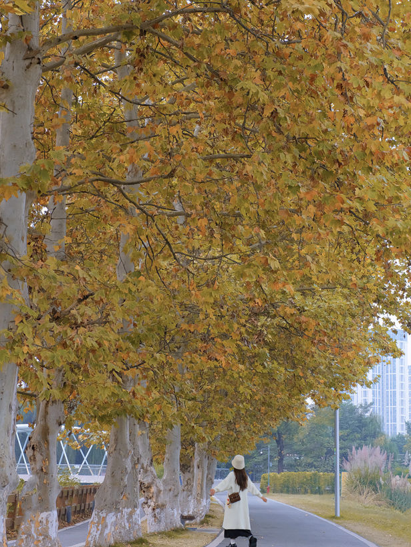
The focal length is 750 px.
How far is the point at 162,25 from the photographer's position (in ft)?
26.7

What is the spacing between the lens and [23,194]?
25.3 feet

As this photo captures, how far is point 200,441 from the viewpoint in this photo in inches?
709

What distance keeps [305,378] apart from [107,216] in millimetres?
9983

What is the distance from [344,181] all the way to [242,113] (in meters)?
1.31

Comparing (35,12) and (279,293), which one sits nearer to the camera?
(35,12)

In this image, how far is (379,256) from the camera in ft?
29.9

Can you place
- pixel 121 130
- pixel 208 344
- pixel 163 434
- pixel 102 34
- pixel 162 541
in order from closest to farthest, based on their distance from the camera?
pixel 102 34 < pixel 121 130 < pixel 208 344 < pixel 162 541 < pixel 163 434

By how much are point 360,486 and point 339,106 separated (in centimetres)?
3382

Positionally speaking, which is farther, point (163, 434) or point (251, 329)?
point (163, 434)

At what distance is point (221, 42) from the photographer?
7.88 meters

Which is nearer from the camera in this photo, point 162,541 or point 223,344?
point 223,344

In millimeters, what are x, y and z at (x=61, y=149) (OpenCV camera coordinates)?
(-1466, -1268, 7666)

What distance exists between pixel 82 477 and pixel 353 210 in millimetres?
67090

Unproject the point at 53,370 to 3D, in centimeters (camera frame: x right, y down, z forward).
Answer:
(-227, 144, 1121)

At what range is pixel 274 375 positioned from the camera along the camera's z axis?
17.8 metres

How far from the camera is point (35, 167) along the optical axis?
6902mm

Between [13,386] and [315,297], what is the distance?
10.9 m

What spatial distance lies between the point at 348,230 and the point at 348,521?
67.1 ft

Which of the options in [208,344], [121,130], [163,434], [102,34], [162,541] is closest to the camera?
[102,34]

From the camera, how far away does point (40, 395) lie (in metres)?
9.25

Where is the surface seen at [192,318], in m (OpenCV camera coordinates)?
(-0.28, 1.00, 16.80)

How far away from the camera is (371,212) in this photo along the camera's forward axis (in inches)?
317
